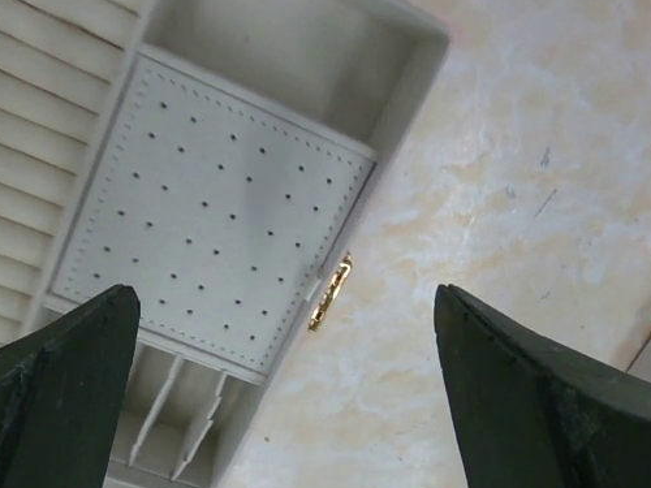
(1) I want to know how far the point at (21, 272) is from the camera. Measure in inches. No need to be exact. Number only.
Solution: 9
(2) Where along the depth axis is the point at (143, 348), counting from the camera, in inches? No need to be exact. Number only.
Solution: 10
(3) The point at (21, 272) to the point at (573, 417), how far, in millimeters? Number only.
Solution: 213
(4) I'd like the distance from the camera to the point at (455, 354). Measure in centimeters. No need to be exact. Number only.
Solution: 13
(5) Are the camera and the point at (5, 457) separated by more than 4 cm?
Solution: yes
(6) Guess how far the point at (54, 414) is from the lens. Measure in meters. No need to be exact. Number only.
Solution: 0.09
